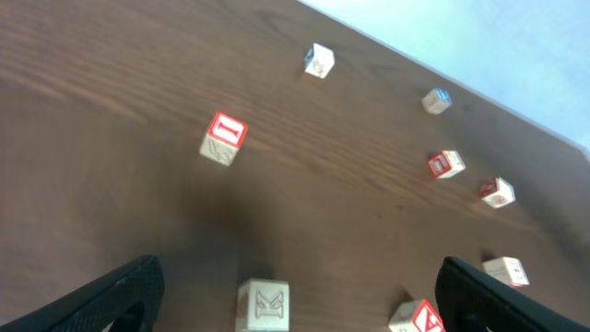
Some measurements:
**If the block seen at (228, 129) and the red-marked cube seen at (445, 164) were swept leftward together in the camera's view, which of the block seen at (228, 129) or the red-marked cube seen at (445, 164) would be at the back, liable to be bumped from behind?
A. the red-marked cube
B. the block**
A.

**Suppose the block seen at (228, 129) were placed in the red-marked cube seen at (445, 164)'s spot. Would it appear smaller in the camera image than it does now?
A. no
B. yes**
B.

**Is the red-marked cube seen at (445, 164) in the direction the gripper goes when it moves left in the camera image?
A. no
B. yes**
A.

**Under the rule 'ignore the red-marked cube seen at (445, 164) unless it is the farther of it and the block seen at (228, 129) from the lens', is the red-marked cube seen at (445, 164) ignored?
A. yes
B. no**
B.

